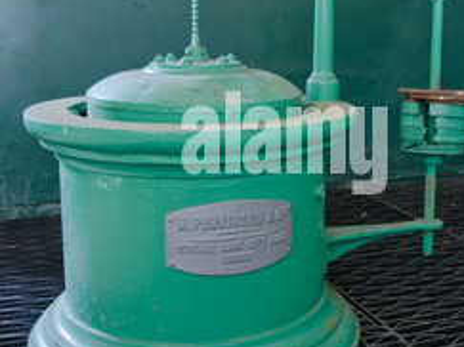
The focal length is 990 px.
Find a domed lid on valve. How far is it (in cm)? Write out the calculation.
Location: (188, 90)
Edges: (86, 94), (293, 84)
Span in pixels = √((293 − 86)² + (94 − 84)²) = 207 px
Real span ≈ 47.4 cm
Depth = focal length × real span / span in pixels = 990 × 47.4 / 207 = 226.7 cm
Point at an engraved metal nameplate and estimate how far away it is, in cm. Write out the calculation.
Location: (228, 237)
Edges: (165, 244), (291, 227)
Span in pixels = √((291 − 165)² + (244 − 227)²) = 127 px
Real span ≈ 28.3 cm
Depth = focal length × real span / span in pixels = 990 × 28.3 / 127 = 220.6 cm
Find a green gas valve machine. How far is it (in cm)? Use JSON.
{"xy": [220, 227], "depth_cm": 219.9}
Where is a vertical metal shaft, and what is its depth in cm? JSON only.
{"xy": [434, 84], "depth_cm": 301.4}
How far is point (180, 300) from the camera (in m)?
2.218
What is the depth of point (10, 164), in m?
3.870
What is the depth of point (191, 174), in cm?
216.7
